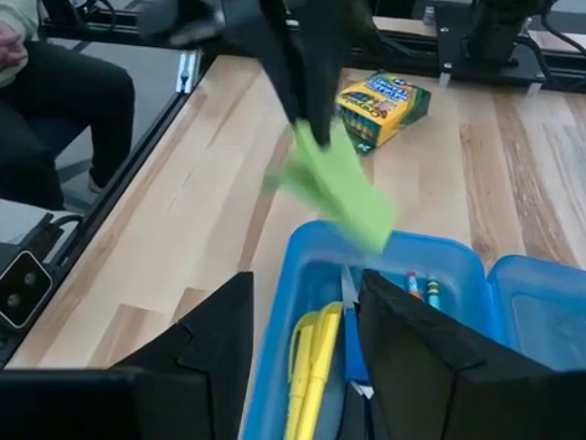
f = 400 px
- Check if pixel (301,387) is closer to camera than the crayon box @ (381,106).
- yes
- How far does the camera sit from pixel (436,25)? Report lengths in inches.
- 24.6 inches
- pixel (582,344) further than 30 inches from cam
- no
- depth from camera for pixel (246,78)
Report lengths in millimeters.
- 528 millimeters
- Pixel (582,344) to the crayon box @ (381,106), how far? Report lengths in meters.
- 0.275 meters
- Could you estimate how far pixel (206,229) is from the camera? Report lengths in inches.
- 13.9 inches
